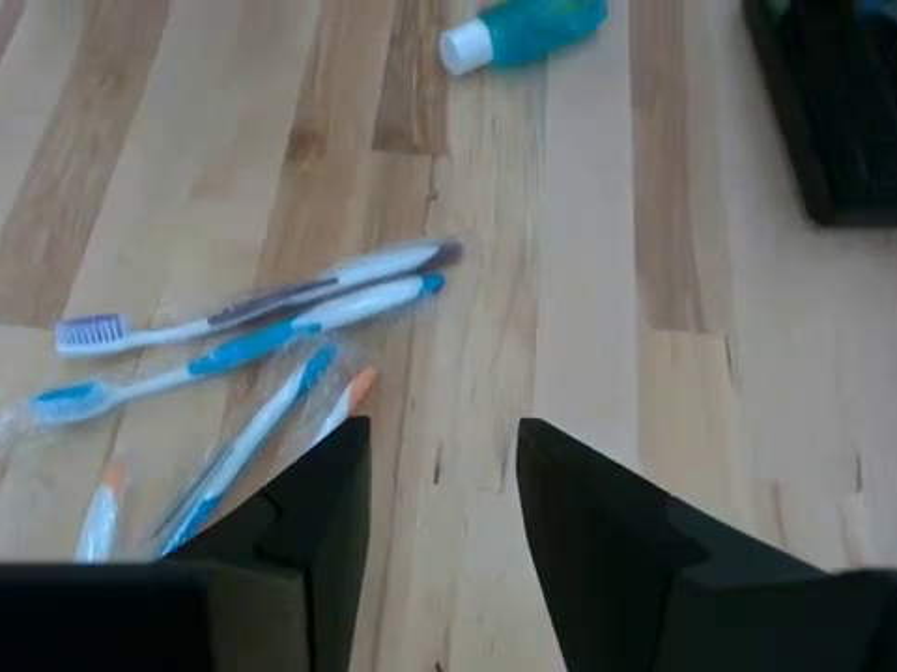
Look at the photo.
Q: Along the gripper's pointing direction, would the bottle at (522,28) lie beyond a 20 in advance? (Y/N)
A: N
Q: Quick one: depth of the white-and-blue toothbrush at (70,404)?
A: around 9.9 in
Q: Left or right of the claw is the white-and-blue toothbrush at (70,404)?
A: left
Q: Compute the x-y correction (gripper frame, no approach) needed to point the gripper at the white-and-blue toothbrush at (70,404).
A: left 5.6 in; down 2.3 in
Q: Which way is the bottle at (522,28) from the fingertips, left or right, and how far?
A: right 2.4 in
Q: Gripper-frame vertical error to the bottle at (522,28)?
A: up 3.8 in
